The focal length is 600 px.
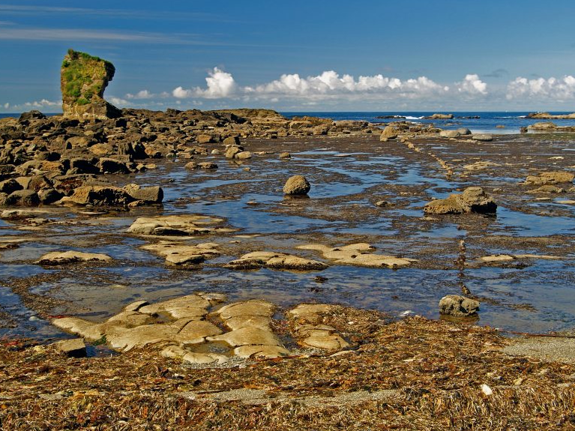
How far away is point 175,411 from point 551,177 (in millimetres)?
25514

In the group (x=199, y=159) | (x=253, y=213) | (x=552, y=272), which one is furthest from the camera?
(x=199, y=159)

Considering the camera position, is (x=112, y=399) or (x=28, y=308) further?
(x=28, y=308)

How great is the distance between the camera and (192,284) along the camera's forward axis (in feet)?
39.3

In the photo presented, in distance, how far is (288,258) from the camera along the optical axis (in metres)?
13.5

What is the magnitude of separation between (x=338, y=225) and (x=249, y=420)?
1284 centimetres

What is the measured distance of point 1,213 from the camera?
68.1ft

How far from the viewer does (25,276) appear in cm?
1254

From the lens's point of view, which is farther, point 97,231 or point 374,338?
point 97,231

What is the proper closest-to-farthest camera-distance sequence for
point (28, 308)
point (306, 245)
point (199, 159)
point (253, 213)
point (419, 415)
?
1. point (419, 415)
2. point (28, 308)
3. point (306, 245)
4. point (253, 213)
5. point (199, 159)

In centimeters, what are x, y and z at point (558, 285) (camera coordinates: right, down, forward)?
(532, 138, 1183)

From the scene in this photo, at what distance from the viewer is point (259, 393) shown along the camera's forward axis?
21.9 ft

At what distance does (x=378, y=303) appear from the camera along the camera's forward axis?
1074 centimetres

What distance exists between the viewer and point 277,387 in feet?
22.6

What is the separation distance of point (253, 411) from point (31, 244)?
11.5 meters

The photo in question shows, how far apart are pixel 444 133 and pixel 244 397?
69212 mm

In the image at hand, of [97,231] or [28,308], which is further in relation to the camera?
[97,231]

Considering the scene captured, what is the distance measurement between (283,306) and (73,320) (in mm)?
3470

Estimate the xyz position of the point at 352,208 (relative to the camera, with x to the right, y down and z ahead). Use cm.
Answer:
(237, -25, 2183)

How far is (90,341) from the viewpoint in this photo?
8.81 metres

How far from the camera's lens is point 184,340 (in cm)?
866

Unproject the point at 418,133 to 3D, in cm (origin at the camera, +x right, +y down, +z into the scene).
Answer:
(1699, -1058, 7795)

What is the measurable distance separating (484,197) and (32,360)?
16.4 meters
